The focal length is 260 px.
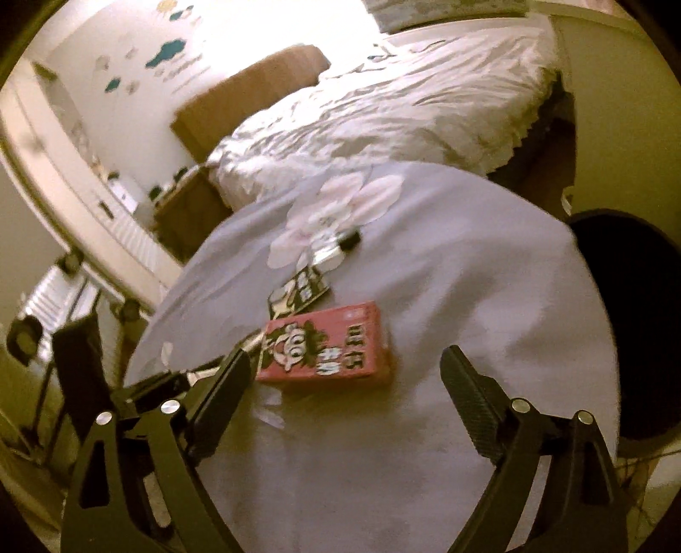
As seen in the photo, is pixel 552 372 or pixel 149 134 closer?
pixel 552 372

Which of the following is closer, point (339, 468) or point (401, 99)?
point (339, 468)

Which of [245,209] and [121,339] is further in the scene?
[121,339]

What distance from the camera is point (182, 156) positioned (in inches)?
69.08

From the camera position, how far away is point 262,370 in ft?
0.55

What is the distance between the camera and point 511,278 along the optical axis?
14.5 centimetres

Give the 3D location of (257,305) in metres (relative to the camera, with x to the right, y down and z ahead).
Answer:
(-0.088, 0.022, 0.261)

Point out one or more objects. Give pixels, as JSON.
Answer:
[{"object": "black bin", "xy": [621, 315]}]

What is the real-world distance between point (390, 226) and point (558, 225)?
0.484 feet

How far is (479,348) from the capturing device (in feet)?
0.45

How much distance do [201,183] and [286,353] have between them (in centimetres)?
196.0

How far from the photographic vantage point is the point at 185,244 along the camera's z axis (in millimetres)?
1773

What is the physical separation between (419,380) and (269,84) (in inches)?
100.60

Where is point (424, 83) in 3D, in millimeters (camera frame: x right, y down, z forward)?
(360, -882, 868)

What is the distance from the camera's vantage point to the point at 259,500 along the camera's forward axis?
136 mm

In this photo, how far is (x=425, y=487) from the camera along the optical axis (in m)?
0.11

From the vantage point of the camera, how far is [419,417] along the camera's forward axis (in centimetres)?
13.6

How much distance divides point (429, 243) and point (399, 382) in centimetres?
10.9
